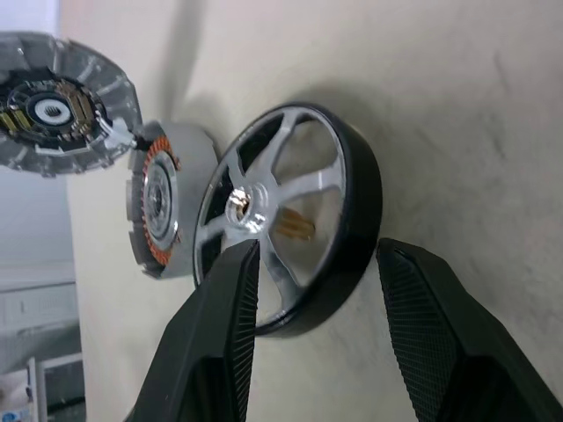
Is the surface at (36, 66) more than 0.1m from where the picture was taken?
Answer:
Yes.
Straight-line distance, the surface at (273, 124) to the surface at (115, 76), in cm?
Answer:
Looks like 11cm.
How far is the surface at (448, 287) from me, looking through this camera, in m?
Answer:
Close to 0.07m.
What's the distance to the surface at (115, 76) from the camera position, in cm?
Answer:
About 18cm.
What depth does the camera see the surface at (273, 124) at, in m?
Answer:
It's 0.12m away.
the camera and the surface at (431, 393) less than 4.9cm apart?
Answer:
No.
